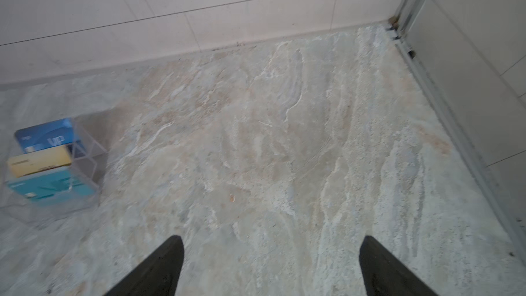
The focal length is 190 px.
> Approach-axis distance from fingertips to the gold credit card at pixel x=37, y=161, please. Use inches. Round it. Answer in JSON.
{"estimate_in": 7}
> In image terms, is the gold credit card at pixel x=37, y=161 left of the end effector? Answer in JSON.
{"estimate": true}
